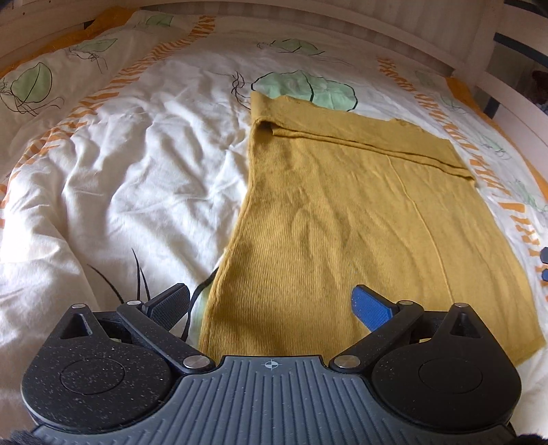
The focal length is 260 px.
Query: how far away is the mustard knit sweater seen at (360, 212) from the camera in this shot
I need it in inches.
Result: 10 inches
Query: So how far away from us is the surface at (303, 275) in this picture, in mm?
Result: 184 millimeters
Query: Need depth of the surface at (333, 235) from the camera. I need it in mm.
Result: 214 millimeters
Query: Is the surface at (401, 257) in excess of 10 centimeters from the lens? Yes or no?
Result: yes
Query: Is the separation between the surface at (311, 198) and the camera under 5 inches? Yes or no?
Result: no
